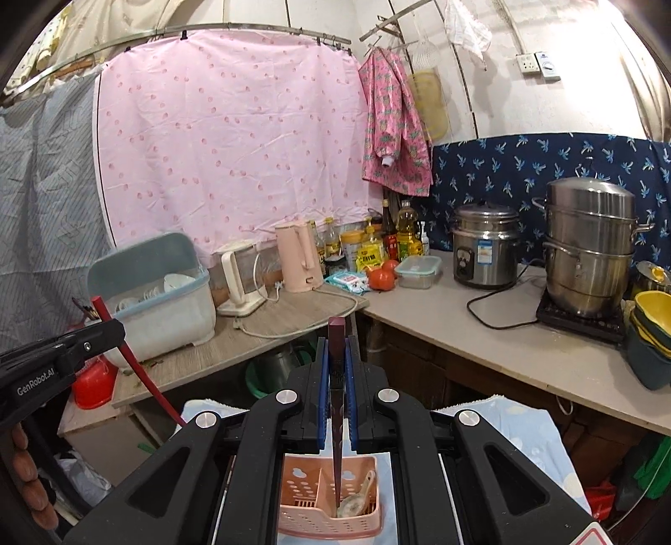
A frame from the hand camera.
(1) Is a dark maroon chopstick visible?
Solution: Yes.
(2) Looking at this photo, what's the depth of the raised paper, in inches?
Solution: No raised paper in view, so I can't say.
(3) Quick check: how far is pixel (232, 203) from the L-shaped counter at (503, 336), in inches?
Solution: The real-world distance between pixel (232, 203) and the L-shaped counter at (503, 336) is approximately 37 inches.
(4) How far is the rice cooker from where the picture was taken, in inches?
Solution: The camera is separated from the rice cooker by 28 inches.
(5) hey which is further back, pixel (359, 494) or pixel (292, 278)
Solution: Of pixel (359, 494) and pixel (292, 278), the one with the larger depth is pixel (292, 278).
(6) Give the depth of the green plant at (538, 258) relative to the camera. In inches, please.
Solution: The camera can't see the green plant from here.
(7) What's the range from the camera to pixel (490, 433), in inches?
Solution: The distance from the camera to pixel (490, 433) is 2 inches.
